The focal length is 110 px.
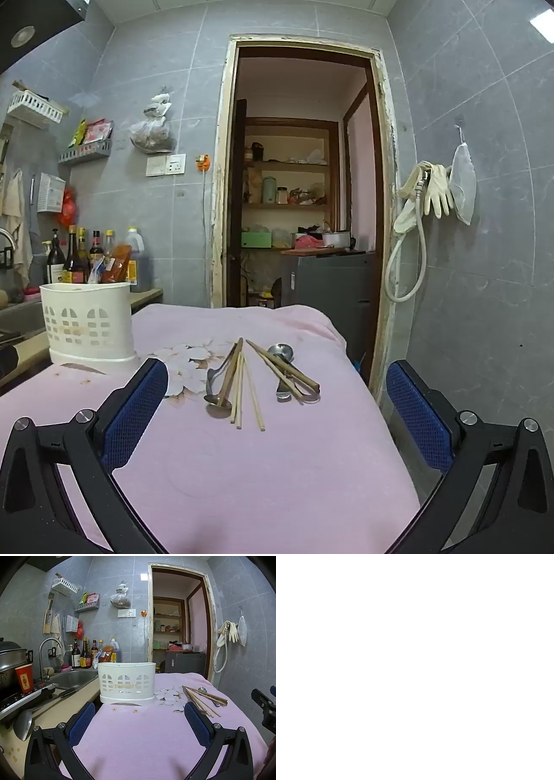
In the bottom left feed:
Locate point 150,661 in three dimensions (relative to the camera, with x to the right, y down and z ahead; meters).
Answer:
(0.107, -0.106, 1.003)

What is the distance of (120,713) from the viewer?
27.9cm

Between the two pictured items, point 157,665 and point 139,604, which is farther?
point 157,665

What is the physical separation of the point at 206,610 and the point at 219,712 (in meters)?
1.23

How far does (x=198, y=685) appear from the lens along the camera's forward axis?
18.71 inches

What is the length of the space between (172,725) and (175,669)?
1.22m

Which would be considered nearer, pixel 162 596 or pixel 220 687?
pixel 220 687

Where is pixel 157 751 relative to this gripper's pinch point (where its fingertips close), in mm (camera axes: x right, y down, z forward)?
(35, 111, 23)

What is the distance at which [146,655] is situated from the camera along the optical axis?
3.227ft

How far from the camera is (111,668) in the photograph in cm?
30.1

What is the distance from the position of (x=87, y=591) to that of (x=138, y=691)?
1.25 meters

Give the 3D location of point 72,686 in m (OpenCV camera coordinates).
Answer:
(-0.532, 0.112, 0.736)

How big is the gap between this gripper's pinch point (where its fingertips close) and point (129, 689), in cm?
18.4

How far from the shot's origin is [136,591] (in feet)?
2.73

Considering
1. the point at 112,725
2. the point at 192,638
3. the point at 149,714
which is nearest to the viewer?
the point at 112,725

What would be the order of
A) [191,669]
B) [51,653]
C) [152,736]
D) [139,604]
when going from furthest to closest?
[191,669]
[139,604]
[51,653]
[152,736]

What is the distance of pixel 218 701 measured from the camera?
0.29 meters

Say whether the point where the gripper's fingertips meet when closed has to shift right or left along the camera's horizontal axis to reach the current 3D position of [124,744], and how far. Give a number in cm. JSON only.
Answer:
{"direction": "left", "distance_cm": 2.7}

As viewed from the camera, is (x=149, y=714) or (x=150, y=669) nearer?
(x=149, y=714)

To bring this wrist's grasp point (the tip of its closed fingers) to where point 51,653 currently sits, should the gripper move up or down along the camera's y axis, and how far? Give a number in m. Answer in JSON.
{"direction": "up", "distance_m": 0.182}

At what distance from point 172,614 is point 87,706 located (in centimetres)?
242.3

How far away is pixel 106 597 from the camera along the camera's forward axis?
0.86 m

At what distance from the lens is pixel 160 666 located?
1.99m

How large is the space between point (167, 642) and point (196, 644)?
71.5 centimetres

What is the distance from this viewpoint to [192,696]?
364mm

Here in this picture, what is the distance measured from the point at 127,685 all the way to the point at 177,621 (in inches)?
92.33

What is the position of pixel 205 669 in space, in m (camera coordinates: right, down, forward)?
(0.803, -0.028, 1.080)
